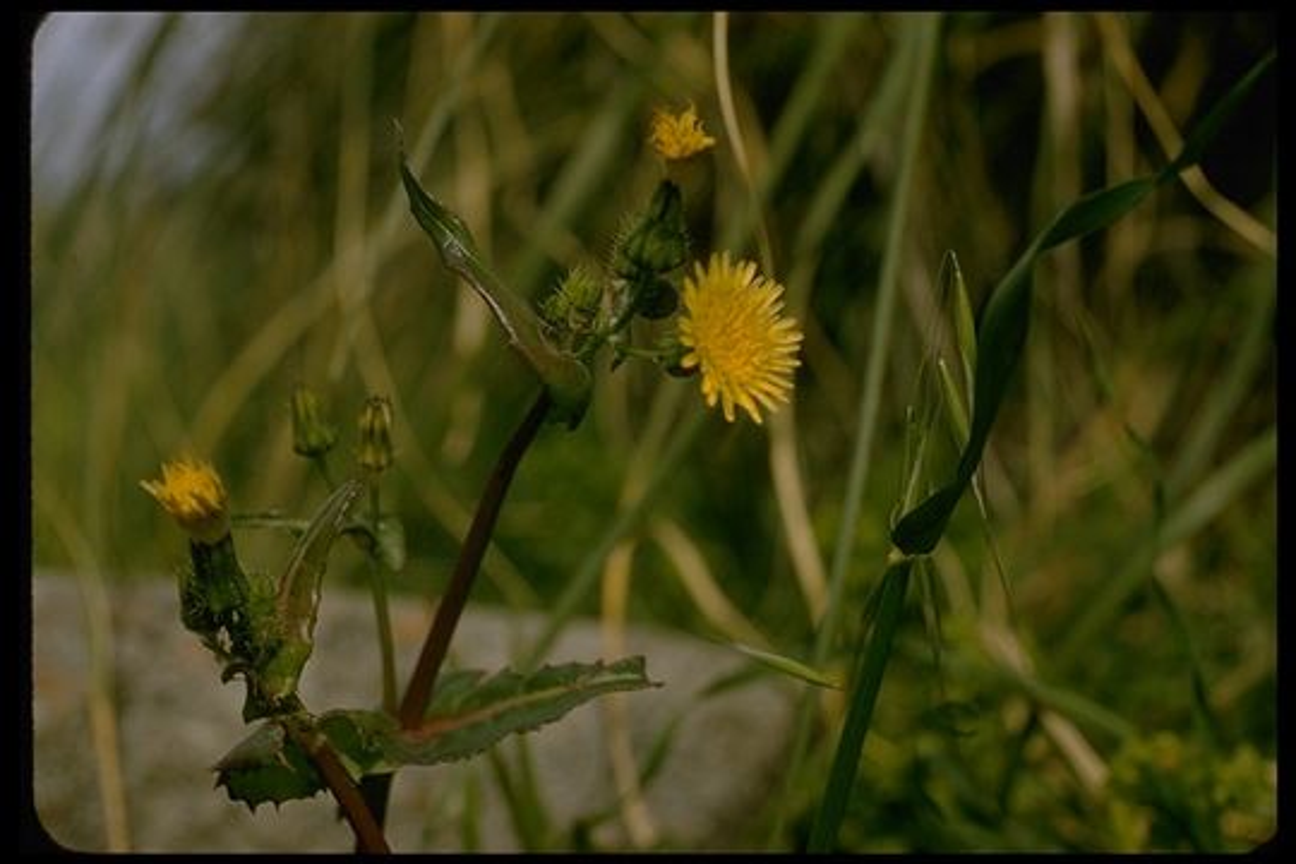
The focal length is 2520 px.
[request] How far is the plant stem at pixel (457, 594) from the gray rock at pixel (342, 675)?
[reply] about 38.5 centimeters
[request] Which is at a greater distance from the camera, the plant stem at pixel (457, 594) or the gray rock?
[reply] the gray rock
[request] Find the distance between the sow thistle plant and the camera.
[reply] about 46.4 centimeters
